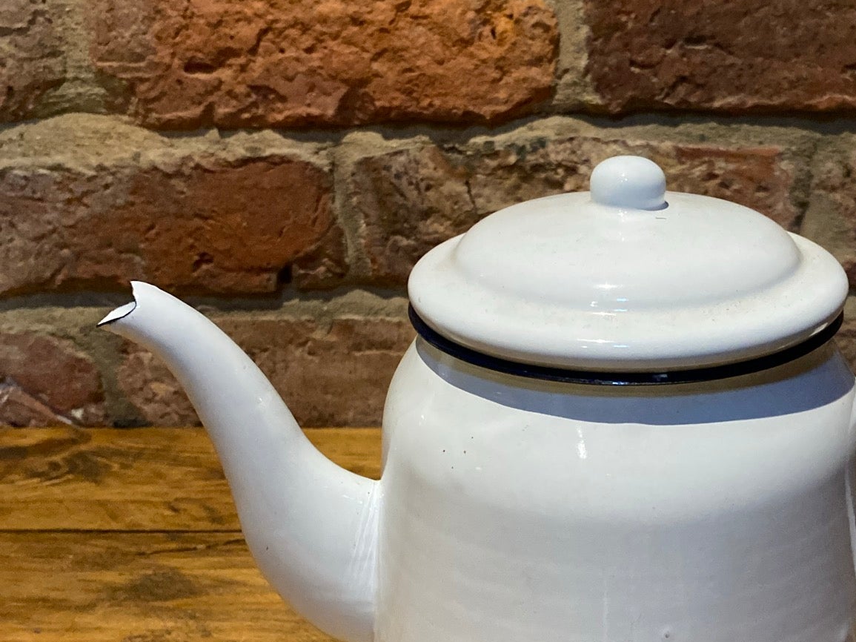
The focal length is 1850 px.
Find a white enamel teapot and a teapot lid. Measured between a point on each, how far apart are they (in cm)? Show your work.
White enamel teapot: at (602, 524), depth ≈ 51.6 cm
Teapot lid: at (626, 279), depth ≈ 52.9 cm
Offset in the image plane ≈ 7.0 cm
Depth offset = 52.9 - 51.6 = 1.3 cm
Straight-line distance = sqrt(offset in the image plane^2 + depth offset^2) = sqrt(7.0^2 + 1.3^2) = 7.1 cm
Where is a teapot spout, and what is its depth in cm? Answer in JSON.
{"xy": [269, 471], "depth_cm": 58.2}
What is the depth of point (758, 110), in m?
0.822
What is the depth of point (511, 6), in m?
0.806
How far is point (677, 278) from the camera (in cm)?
53.2
